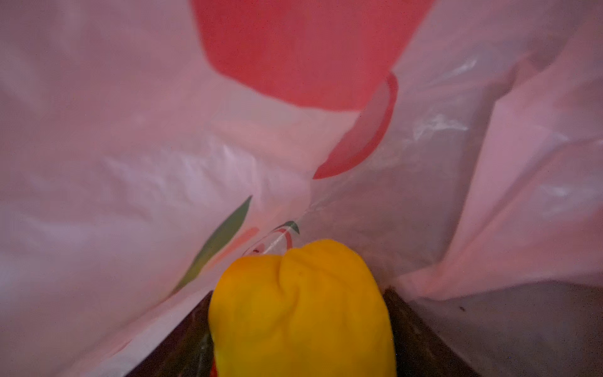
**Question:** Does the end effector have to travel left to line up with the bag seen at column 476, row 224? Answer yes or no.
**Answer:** no

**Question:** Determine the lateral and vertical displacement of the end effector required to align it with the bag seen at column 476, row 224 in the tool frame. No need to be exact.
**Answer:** Right by 73 millimetres; up by 35 millimetres.

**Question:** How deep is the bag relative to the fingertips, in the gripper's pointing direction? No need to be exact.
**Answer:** Roughly 7 millimetres.

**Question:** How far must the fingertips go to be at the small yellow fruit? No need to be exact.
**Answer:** roughly 27 millimetres

